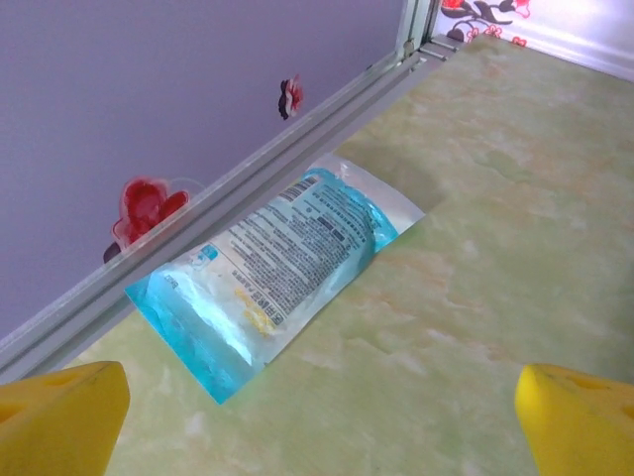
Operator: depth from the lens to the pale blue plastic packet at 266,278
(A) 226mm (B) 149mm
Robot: A
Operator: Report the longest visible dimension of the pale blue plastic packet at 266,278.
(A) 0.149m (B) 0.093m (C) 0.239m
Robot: A
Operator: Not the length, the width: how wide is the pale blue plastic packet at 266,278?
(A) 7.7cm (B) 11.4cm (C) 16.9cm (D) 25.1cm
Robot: A
